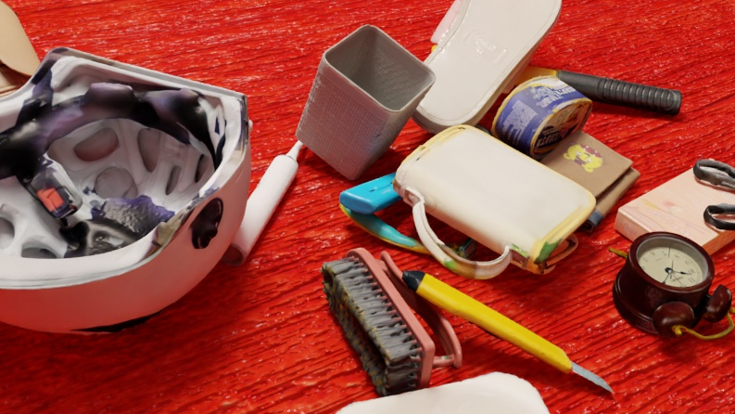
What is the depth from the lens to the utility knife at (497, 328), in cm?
67.3
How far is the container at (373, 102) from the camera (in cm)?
83.8
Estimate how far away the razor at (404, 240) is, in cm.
77.7
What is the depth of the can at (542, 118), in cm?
89.0
